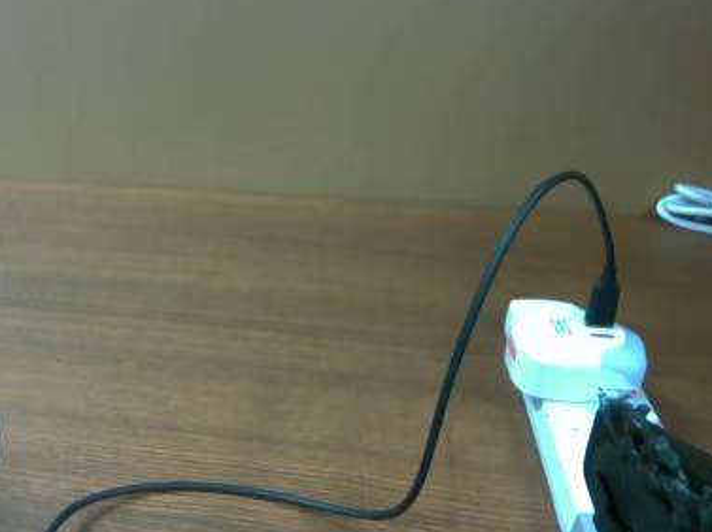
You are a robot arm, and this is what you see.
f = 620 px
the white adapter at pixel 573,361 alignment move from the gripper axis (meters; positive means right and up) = 0.146, -0.135
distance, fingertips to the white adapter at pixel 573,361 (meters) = 0.272
